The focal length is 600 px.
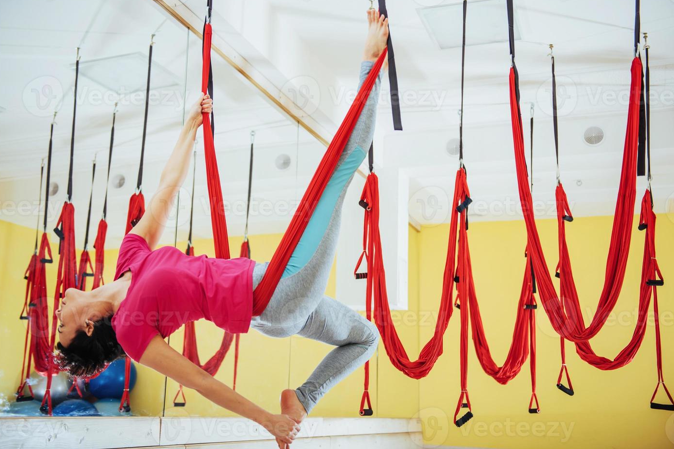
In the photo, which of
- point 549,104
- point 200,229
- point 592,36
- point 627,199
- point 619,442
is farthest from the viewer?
point 619,442

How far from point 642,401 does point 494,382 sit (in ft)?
4.51

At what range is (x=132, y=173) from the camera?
2.78 meters

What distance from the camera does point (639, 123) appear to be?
2.65 metres

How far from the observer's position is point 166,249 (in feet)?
5.56

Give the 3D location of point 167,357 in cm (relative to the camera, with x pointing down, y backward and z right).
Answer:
(34, -155, -44)

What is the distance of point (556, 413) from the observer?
601cm

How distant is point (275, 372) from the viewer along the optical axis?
3.90m

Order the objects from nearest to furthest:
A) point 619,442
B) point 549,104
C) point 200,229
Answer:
point 200,229
point 549,104
point 619,442

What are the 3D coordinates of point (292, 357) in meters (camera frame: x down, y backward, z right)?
(0.91, -4.10, -0.30)

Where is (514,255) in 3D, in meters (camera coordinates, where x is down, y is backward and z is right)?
(0.33, -6.53, 1.92)

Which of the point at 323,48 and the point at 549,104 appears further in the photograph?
the point at 549,104

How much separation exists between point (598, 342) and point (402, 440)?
7.19ft

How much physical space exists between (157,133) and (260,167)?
1.10 m

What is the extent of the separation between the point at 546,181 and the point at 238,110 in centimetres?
309

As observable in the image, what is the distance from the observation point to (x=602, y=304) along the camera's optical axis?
2.80m

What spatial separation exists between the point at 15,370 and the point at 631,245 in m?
5.64

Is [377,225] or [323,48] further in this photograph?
[323,48]

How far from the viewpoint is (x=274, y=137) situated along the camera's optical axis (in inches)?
162

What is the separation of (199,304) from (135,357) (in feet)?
0.69

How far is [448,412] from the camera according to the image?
6.49 meters

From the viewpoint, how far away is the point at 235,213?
3767 mm

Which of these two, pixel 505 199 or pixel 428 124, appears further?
pixel 505 199
